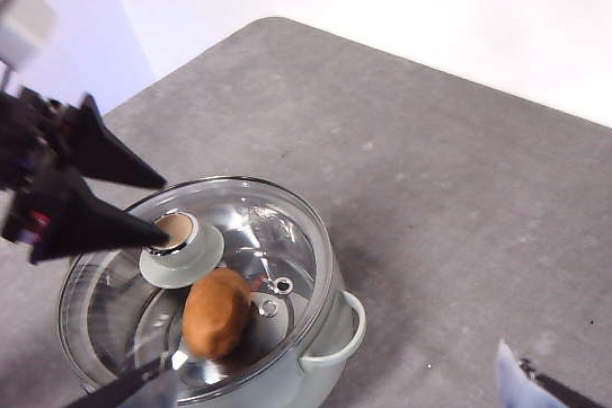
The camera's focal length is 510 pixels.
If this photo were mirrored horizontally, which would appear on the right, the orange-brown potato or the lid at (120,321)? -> the lid
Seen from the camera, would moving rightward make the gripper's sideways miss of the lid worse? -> yes
